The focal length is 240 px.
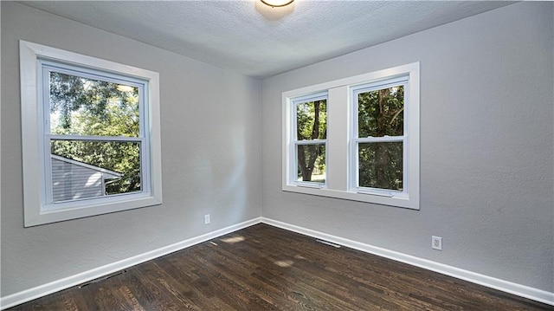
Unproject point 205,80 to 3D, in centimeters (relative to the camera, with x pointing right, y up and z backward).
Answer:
(-100, 105, -333)

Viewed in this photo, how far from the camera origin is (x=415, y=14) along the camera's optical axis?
2176 millimetres

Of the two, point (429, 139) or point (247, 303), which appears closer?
point (247, 303)

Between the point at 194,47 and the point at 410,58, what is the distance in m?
2.45

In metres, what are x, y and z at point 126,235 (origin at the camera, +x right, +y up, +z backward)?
(-1.63, -0.87, -2.59)

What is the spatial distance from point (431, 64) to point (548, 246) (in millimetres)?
1862

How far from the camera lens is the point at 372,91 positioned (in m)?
2.98

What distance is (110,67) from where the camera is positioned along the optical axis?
8.07ft

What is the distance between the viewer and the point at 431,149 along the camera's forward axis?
248cm

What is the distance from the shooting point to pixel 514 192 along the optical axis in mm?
2068

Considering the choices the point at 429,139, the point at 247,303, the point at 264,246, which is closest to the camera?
the point at 247,303

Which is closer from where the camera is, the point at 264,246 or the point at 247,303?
the point at 247,303

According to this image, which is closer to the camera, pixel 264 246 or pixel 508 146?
pixel 508 146

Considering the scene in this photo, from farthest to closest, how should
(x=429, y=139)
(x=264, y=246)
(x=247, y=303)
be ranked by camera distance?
(x=264, y=246) → (x=429, y=139) → (x=247, y=303)

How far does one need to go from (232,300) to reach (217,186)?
175 cm

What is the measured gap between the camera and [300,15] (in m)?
2.17

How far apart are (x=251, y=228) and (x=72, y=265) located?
2.18 metres

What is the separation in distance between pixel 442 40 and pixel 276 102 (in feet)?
7.45

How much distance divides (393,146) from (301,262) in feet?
5.62

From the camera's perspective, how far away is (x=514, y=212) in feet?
6.80

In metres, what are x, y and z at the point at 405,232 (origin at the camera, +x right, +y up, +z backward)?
(1.42, -0.85, -2.64)

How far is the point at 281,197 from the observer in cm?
385

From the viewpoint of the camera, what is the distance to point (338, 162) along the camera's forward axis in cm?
319
